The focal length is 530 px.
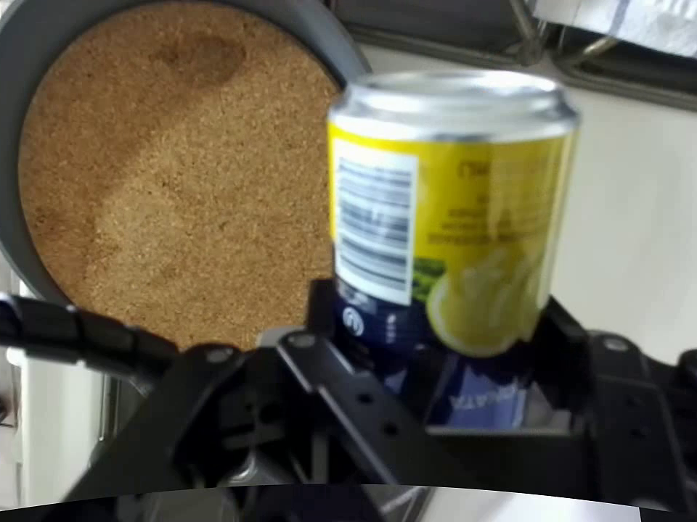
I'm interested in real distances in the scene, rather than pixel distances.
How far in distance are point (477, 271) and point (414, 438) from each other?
45 mm

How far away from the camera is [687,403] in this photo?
4.59 inches

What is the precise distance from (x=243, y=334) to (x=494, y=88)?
21.1 centimetres

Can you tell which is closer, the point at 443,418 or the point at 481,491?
the point at 481,491

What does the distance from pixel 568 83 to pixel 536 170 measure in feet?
0.698

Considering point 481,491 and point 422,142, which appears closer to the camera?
point 481,491

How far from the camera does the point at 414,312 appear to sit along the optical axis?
120mm

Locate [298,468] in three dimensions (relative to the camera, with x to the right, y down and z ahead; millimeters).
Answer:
(-11, 46, 117)

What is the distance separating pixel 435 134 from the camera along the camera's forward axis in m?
0.103

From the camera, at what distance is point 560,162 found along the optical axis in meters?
0.113

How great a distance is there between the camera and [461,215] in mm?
109

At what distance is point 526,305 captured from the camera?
12.6 centimetres

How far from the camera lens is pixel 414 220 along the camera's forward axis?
111 millimetres

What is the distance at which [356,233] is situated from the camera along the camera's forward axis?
0.121m

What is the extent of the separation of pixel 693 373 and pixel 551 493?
58 mm

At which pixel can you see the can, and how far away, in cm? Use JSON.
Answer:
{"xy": [449, 196], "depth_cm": 10.7}

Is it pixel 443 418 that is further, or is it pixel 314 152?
pixel 314 152

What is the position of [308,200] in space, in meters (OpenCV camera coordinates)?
(-0.020, -0.031, 0.273)
